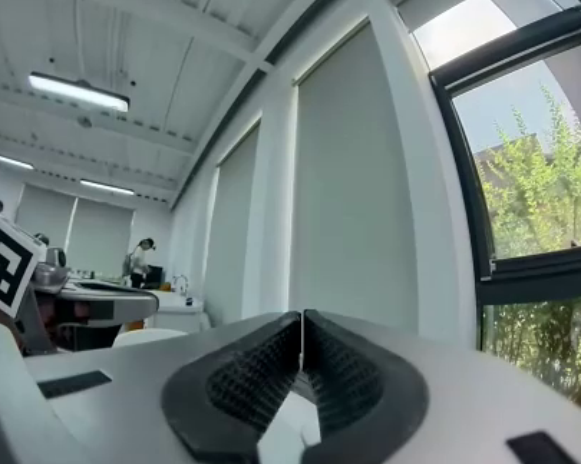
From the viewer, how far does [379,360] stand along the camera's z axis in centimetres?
6.7

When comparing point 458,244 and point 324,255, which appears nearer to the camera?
point 458,244

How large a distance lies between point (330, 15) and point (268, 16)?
597 millimetres

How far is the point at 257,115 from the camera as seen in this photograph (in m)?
1.856

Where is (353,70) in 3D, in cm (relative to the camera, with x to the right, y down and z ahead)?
(36.2, -92.1, 100.4)

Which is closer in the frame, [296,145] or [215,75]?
[296,145]

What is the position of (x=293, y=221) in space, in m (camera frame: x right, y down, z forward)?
(0.017, -0.064, 1.297)

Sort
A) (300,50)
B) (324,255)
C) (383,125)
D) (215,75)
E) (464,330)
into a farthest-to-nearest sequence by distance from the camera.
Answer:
(215,75) > (300,50) > (324,255) > (383,125) > (464,330)

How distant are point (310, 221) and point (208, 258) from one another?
1.943m

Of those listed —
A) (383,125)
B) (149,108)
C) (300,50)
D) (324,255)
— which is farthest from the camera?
(149,108)

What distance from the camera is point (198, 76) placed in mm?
1768

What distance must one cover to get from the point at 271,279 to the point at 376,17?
4.778 ft

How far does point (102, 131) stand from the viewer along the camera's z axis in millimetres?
2253

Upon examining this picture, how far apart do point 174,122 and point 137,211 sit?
291.6cm

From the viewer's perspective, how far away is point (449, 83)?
67.5 centimetres

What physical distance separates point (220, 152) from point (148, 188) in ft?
8.798

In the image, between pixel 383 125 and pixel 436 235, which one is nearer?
pixel 436 235

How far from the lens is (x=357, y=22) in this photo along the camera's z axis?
94.7cm

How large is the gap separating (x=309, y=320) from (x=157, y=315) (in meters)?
2.119

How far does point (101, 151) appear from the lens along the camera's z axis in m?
3.065

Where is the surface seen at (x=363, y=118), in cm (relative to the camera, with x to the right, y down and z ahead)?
(35.8, -55.2, 92.7)

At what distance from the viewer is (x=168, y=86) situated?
1.864 meters

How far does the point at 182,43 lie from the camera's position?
4.553 feet
